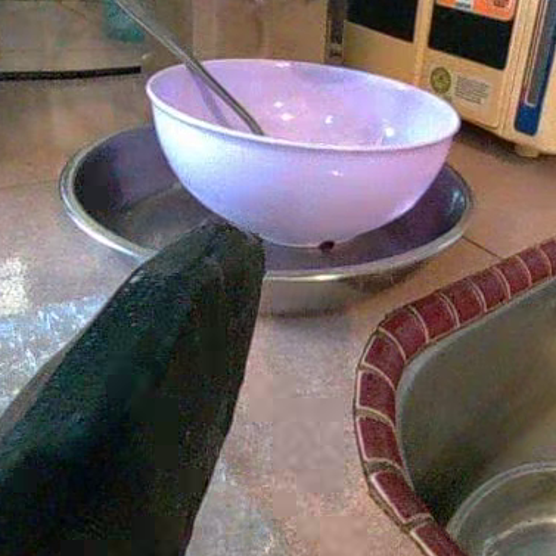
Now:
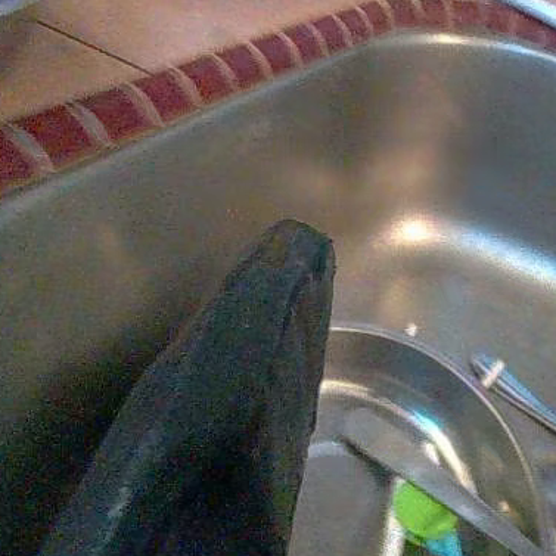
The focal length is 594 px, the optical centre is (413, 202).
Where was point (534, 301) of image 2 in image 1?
out of view
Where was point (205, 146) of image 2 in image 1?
[527, 312]
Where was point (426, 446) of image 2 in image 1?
out of view
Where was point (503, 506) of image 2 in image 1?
out of view
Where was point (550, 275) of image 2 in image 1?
out of view
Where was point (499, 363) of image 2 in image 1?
out of view
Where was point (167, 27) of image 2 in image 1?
[497, 219]
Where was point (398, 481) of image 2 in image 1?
out of view
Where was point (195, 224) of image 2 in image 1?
[508, 368]
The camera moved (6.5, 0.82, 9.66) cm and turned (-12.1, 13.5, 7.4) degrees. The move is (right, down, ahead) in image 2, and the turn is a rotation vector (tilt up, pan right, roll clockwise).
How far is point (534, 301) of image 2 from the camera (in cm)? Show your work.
In image 1: out of view, so can't triangulate
Depth ≈ 34.1 cm
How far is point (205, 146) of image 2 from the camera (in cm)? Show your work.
In image 1: (527, 312)
Lens distortion: small
Without the rotation = (527, 312) rotated by (12.1, -13.5, -7.4) degrees = (390, 178)
Parallax in x = 390 − 205 = 185 px
Pixels from centre = 390 − 413 = -23 px
Depth = (focal length × move right − pixels from centre × move ahead) ÷ parallax = (594 × 6.5 − (-23) × 9.66) ÷ 185 = (3861 − (-222.18)) ÷ 185 = 4083.18 ÷ 185 = 22.1 cm
